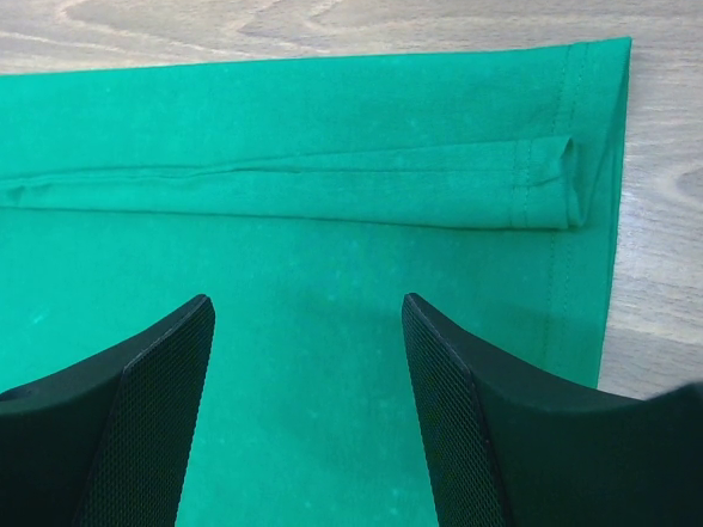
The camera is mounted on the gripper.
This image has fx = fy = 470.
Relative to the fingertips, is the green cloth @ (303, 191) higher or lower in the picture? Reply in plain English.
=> In the picture, the green cloth @ (303, 191) appears higher than the fingertips.
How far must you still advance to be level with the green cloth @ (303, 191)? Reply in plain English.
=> Only counting the approach direction, the green cloth @ (303, 191) is forward of the fingertip plane by 3.3 inches.
